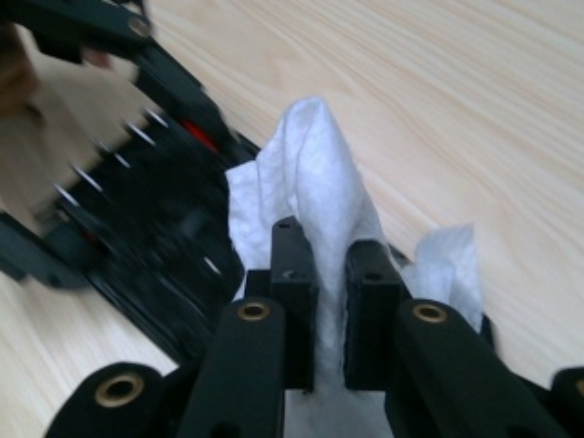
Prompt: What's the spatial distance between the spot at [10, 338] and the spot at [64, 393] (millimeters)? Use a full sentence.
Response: The straight-line distance between the spot at [10, 338] and the spot at [64, 393] is 33 millimeters.

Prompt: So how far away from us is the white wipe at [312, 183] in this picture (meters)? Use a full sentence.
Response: The depth of the white wipe at [312, 183] is 0.086 meters.

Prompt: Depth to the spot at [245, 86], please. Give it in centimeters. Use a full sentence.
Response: The camera sees the spot at [245, 86] at a depth of 20.5 centimeters.

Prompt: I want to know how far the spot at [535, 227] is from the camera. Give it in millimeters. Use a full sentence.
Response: The distance between the lens and the spot at [535, 227] is 154 millimeters.

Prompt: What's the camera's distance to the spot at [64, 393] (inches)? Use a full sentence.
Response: Along the camera's viewing axis, the spot at [64, 393] is 5.2 inches out.

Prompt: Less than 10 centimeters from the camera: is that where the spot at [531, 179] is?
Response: No.

